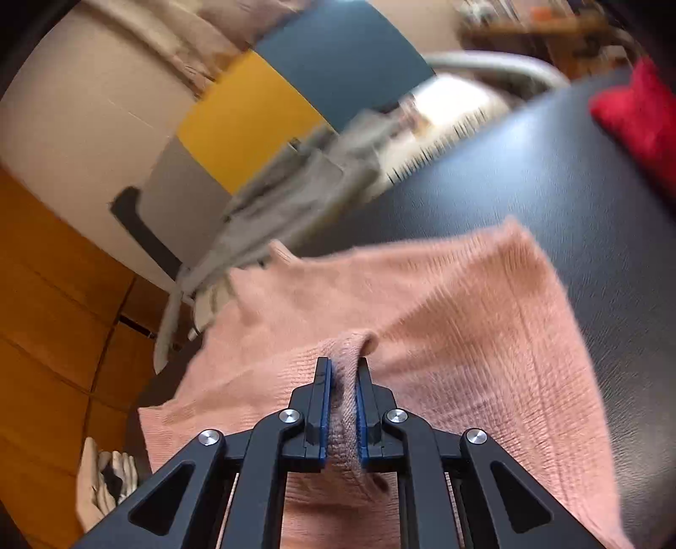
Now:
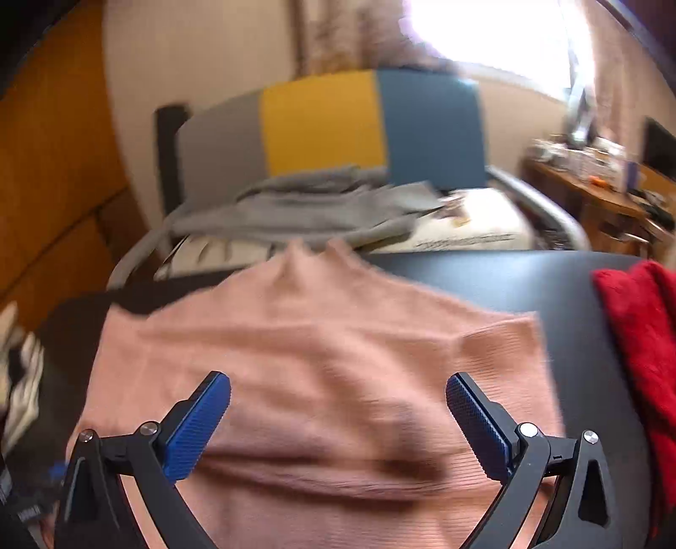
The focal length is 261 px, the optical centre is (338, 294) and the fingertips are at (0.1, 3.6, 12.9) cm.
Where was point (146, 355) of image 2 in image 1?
[176, 436]
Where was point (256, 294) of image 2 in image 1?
[232, 337]
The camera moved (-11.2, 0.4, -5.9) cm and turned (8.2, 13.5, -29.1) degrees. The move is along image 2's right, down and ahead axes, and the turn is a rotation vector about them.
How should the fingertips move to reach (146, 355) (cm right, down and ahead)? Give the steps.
In image 1: (176, 436)
Lens distortion: too large to triangulate
Depth ≈ 21.9 cm
Right of the camera ≈ -20.7 cm
Down from the camera ≈ 6.7 cm
Offset = (right, down, depth) − fingertips = (-20.7, 6.7, 21.9) − (0.1, 3.6, 12.9) = (-20.8, 3.1, 9.0) cm
Between the fingers? no
